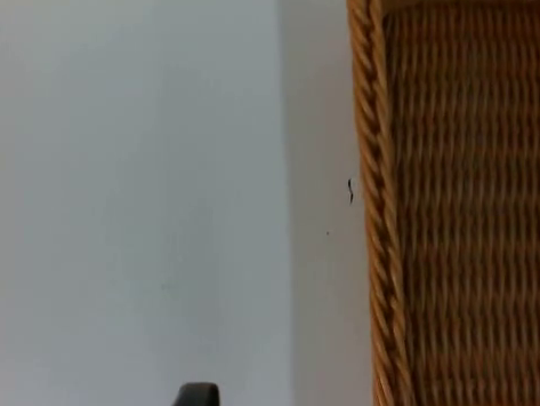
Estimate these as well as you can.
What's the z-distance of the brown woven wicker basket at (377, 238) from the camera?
298 millimeters
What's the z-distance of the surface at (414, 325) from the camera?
341 millimeters
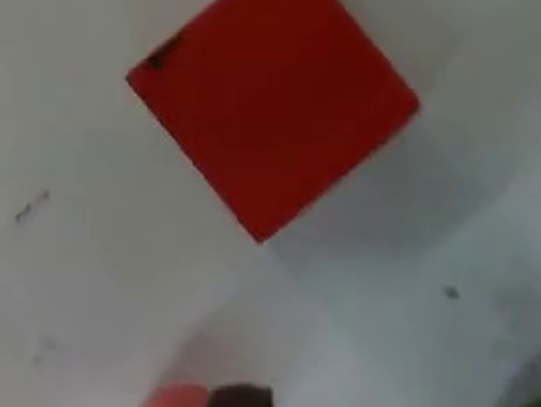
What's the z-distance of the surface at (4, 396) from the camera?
303 millimeters
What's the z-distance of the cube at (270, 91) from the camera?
253 millimeters
